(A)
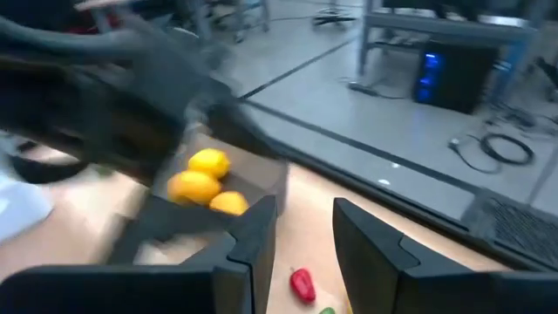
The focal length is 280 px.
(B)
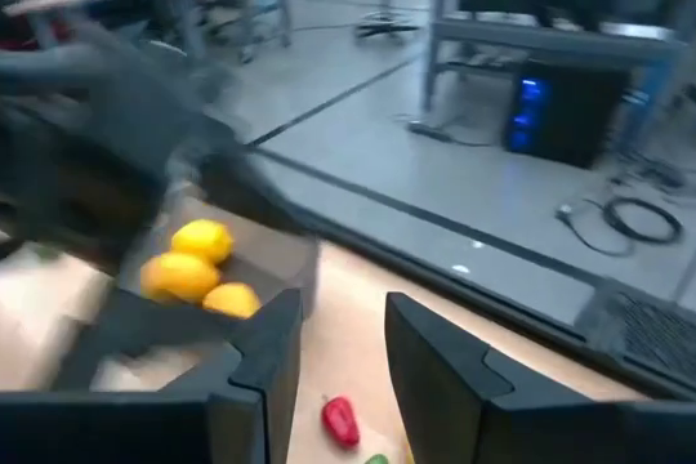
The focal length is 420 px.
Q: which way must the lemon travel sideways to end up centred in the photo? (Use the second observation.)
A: right
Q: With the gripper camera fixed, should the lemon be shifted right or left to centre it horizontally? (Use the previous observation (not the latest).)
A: right
